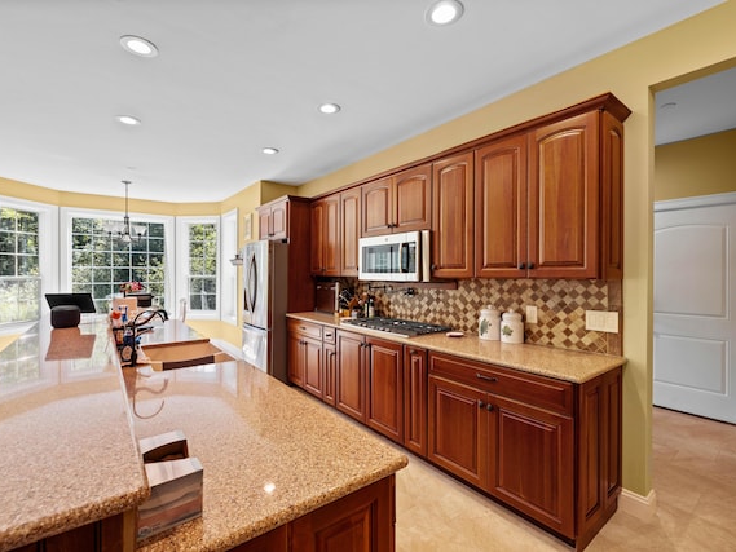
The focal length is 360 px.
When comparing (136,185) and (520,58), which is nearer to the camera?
(520,58)

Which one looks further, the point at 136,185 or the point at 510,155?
the point at 136,185

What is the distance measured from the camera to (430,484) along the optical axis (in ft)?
7.92

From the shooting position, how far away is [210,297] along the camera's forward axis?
259 inches

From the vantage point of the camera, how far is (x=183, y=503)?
728 millimetres

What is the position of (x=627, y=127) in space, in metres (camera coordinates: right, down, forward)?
(1.52, -0.87, 2.16)

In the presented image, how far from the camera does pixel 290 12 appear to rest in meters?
1.82

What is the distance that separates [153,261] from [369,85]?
555 cm

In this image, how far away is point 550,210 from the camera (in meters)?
2.19

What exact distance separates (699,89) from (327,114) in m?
2.73

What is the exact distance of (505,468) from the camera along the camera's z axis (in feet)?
6.80

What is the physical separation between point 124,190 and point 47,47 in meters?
4.09

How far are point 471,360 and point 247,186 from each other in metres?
4.49

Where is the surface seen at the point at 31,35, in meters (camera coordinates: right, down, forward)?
(-1.85, -1.32, 1.94)

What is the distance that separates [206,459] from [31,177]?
19.2 feet

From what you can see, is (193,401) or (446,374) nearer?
(193,401)

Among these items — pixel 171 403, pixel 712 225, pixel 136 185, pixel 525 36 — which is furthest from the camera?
pixel 136 185

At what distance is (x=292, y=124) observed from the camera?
321 centimetres

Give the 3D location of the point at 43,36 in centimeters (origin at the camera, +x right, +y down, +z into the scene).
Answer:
(-180, -132, 195)

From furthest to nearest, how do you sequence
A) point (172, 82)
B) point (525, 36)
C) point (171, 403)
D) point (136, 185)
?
point (136, 185), point (172, 82), point (525, 36), point (171, 403)

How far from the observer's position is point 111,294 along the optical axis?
6.02 m

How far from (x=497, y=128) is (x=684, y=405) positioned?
3302 mm

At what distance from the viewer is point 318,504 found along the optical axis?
825mm
